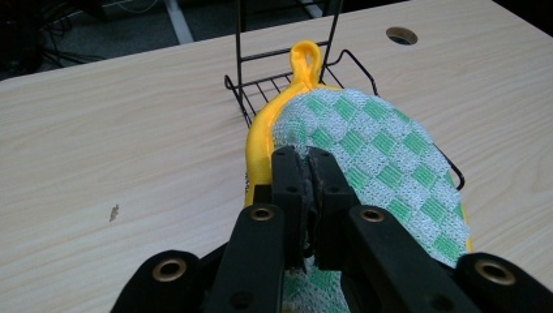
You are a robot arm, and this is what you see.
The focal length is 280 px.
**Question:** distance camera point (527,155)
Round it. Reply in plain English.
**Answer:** Point (527,155) lies at roughly 32 centimeters from the camera.

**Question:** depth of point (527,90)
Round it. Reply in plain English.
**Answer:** The estimated depth of point (527,90) from the camera is 38 centimeters.

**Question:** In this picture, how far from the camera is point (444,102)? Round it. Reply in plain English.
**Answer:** The range from the camera to point (444,102) is 36 centimeters.

